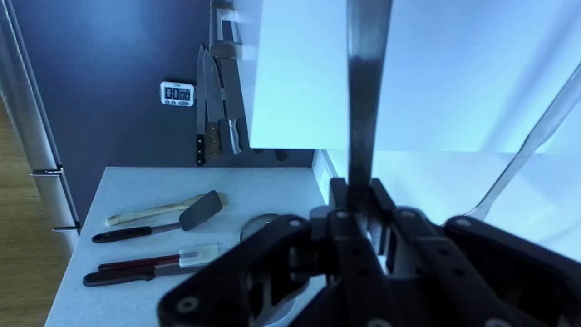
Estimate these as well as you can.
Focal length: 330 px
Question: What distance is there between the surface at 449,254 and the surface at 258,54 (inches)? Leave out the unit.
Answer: 7.5

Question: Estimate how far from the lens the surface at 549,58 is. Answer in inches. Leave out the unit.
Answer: 11.5

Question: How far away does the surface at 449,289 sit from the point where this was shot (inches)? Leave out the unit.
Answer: 3.2

